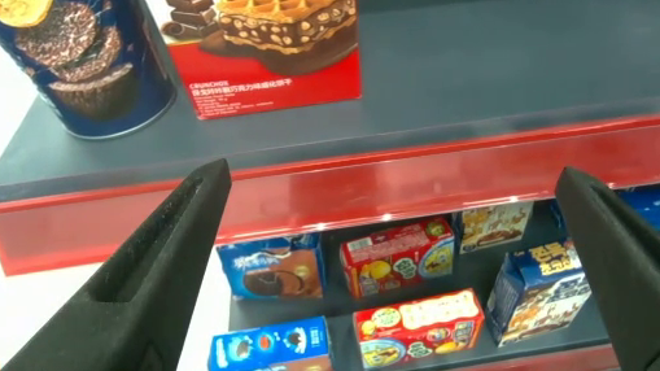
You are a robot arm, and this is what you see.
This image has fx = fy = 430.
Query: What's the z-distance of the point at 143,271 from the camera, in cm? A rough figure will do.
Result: 9cm
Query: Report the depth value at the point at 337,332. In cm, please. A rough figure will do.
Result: 51cm
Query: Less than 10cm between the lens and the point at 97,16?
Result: nope
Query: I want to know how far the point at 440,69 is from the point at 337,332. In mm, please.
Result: 360mm
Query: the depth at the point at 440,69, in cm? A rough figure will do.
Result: 25cm
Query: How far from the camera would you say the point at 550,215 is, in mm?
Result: 598mm
